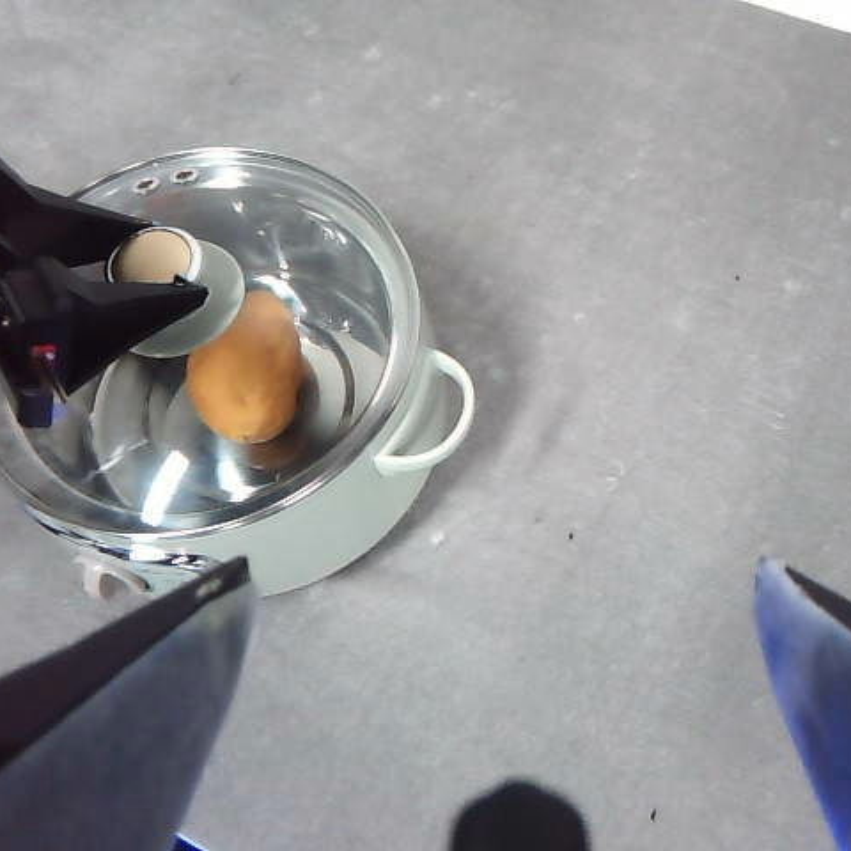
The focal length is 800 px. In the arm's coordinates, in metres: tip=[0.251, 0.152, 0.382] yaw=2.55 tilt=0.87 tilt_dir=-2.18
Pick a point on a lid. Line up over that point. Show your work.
Lid: at (128, 461)
Where the gripper would land: (489, 778)
Error right in the picture ≈ -0.225 m
Error up in the picture ≈ 0.174 m
Picture right, in the arm's axes = (cos(yaw), sin(yaw)) = (cos(2.55), sin(2.55)) = (-0.830, 0.558)
Picture up, in the arm's axes = (-sin(yaw), cos(yaw)) = (-0.558, -0.830)
Move = error right * picture right + error up * picture up = -0.225 * (-0.830, 0.558) + 0.174 * (-0.558, -0.830) = (0.090, -0.270) m
New position = tip + move = (0.251, 0.152) + (0.090, -0.270) = (0.341, -0.118) m
Distance to move = sqrt(0.090^2 + (-0.270)^2) = 0.285 m
Lined up before the move (within 0.02 m)? 0.285 >= 0.02, so no
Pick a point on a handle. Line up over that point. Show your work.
Handle: at (389, 461)
Where the gripper would land: (489, 778)
Error right in the picture ≈ -0.055 m
Error up in the picture ≈ 0.140 m
Picture right, in the arm's axes = (cos(yaw), sin(yaw)) = (cos(2.55), sin(2.55)) = (-0.830, 0.558)
Picture up, in the arm's axes = (-sin(yaw), cos(yaw)) = (-0.558, -0.830)
Move = error right * picture right + error up * picture up = -0.055 * (-0.830, 0.558) + 0.140 * (-0.558, -0.830) = (-0.032, -0.147) m
New position = tip + move = (0.251, 0.152) + (-0.032, -0.147) = (0.219, 0.005) m
Distance to move = sqrt((-0.032)^2 + (-0.147)^2) = 0.150 m
Lined up before the move (within 0.02 m)? 0.150 >= 0.02, so no
